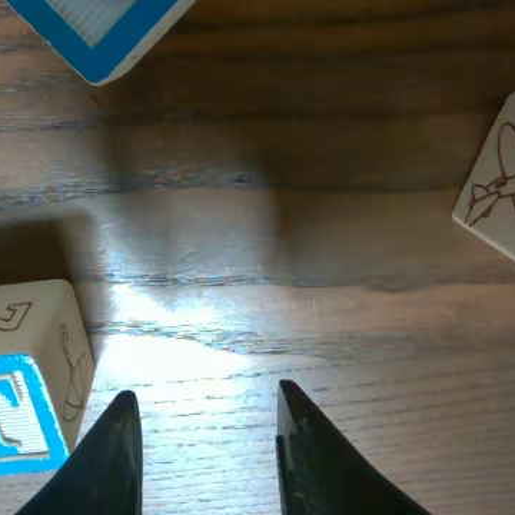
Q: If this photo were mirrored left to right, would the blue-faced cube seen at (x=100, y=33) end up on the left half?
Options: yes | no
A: no
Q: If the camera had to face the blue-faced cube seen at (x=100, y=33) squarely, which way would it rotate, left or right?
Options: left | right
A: left
